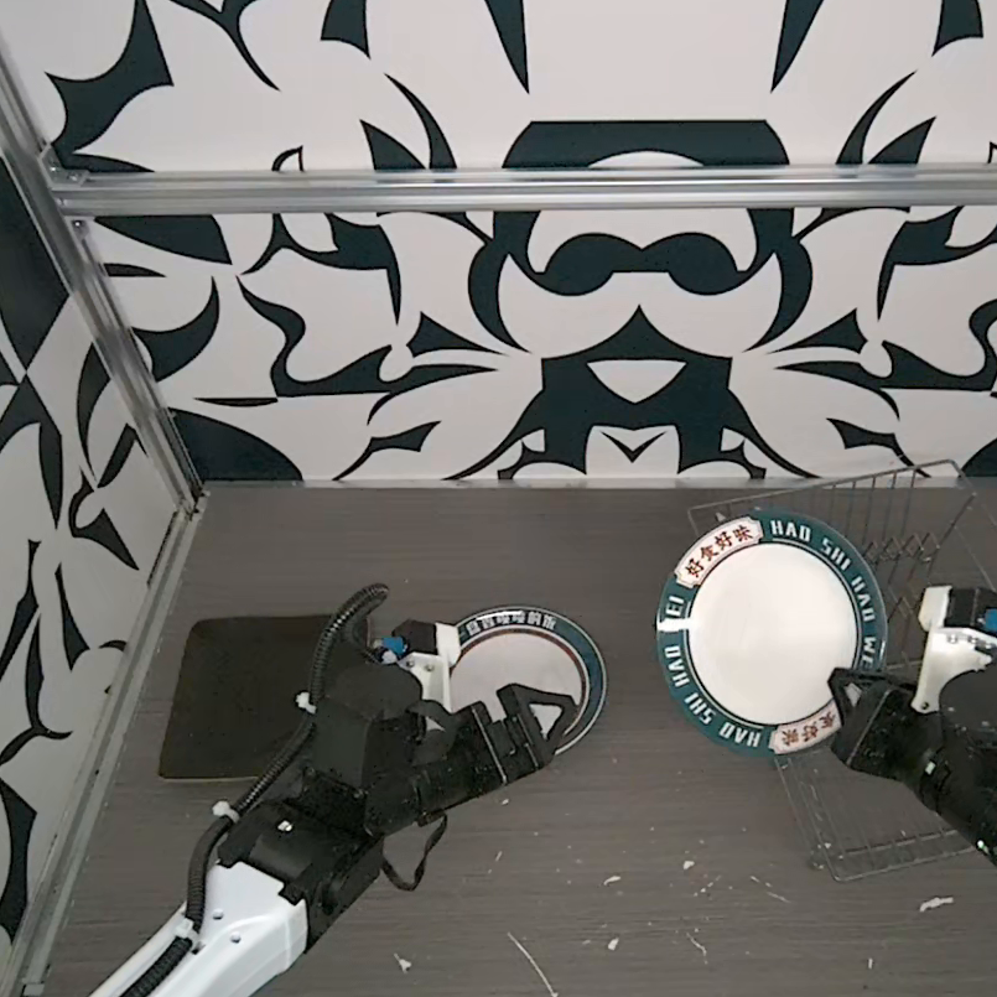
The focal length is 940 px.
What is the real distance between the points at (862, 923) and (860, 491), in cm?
48.6
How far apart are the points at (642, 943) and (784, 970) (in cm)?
13.1
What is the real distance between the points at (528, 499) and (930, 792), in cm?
77.9
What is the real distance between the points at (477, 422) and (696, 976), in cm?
71.6
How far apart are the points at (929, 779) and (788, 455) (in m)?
0.727
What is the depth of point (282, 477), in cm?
128.0
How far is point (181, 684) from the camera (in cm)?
102.2
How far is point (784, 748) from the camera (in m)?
0.749
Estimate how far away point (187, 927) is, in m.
0.516
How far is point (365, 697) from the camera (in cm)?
61.0
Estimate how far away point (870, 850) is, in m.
0.899
